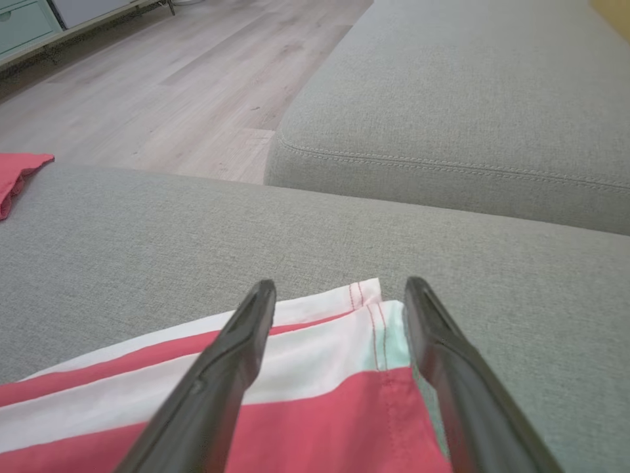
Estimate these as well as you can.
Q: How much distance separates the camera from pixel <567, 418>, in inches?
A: 5.0in
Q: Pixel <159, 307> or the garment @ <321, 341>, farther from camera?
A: pixel <159, 307>
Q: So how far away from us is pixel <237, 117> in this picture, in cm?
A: 124.5cm
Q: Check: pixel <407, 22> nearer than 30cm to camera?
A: nope
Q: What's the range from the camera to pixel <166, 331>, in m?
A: 0.174m
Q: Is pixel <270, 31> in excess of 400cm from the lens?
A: nope
